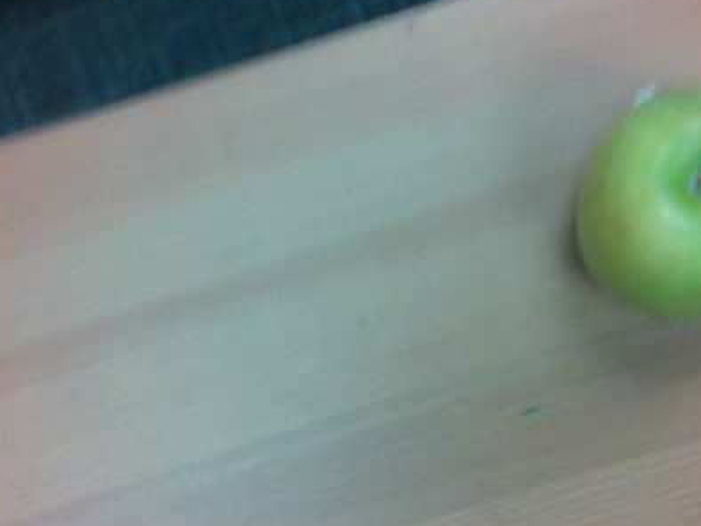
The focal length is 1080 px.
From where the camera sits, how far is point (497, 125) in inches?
14.65

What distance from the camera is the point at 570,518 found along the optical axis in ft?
1.174

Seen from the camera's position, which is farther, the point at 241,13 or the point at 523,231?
the point at 241,13

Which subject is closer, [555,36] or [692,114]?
[692,114]

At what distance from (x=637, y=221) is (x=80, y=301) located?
185 mm

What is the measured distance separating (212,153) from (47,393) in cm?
9.9

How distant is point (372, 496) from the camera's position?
0.361m

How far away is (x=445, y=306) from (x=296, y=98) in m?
0.089

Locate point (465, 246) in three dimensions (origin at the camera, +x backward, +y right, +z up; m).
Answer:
(-0.367, 0.039, 0.006)

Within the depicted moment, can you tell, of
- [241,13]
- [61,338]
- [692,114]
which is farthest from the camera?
[241,13]

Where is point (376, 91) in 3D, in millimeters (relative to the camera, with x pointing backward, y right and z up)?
(-374, 9, 60)

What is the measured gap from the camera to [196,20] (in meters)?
0.793

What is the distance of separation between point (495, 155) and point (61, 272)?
0.505 feet

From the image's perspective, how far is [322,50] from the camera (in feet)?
1.232

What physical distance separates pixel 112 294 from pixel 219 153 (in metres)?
0.060

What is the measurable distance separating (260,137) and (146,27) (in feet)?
1.499

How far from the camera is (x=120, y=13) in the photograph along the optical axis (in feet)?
2.607

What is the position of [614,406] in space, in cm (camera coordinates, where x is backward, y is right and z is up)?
(-36.1, 8.8, -4.8)

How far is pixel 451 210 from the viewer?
1.209 ft

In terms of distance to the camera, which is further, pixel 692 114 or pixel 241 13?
pixel 241 13

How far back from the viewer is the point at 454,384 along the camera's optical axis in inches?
14.30

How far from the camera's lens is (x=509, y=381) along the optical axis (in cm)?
36.3

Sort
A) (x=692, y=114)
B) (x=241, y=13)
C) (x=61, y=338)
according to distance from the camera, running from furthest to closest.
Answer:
(x=241, y=13) > (x=61, y=338) > (x=692, y=114)
